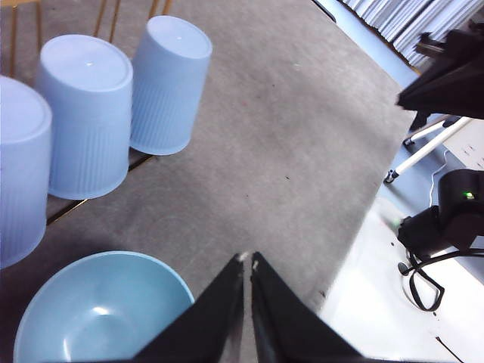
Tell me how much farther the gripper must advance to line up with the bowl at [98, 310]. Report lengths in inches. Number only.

4.8

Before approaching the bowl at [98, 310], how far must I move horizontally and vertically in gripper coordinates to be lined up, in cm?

12.3 left; 12.6 down

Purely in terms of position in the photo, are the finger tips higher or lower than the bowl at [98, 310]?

higher

